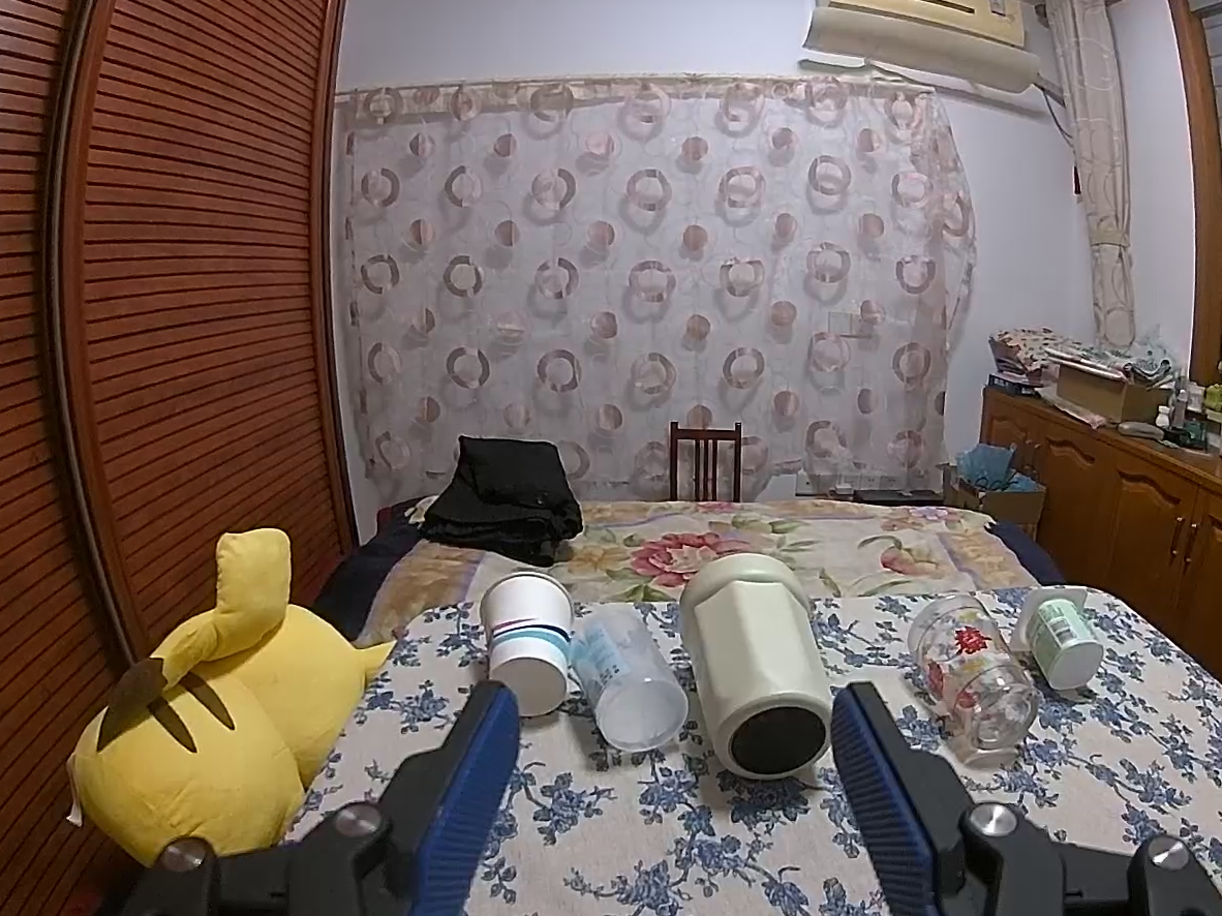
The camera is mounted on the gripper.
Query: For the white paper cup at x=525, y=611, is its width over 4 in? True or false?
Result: False
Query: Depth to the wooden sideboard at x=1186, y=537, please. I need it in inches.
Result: Approx. 47.8 in
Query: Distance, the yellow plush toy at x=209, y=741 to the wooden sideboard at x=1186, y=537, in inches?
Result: Approx. 74.3 in
